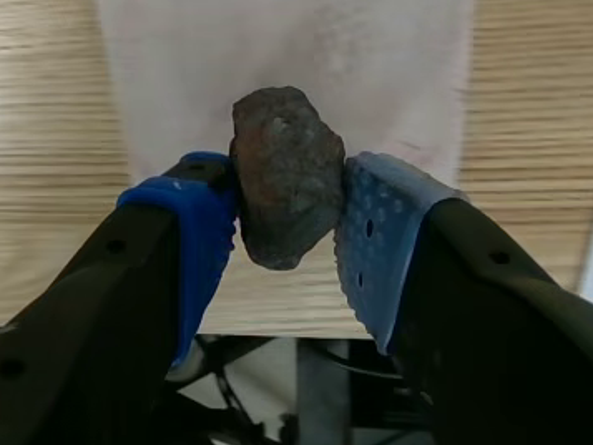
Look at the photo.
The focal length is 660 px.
1. Please estimate how far the dark grey-brown lumpy mineral @ x=286, y=176 lies from the spot at pixel x=553, y=228. Give it in cm. Leave out the unit.
6.0
2. Where along the depth axis is the dark grey-brown lumpy mineral @ x=286, y=176, counting from the camera (cm)? Leave out the unit.
12.9
3. how far apart the spot at pixel x=424, y=236 and the spot at pixel x=349, y=354
Give it in cm. Leave out the unit.
33.7
4. Let me know the depth of the spot at pixel x=553, y=228. Give it in cm. Leave out the unit.
14.8
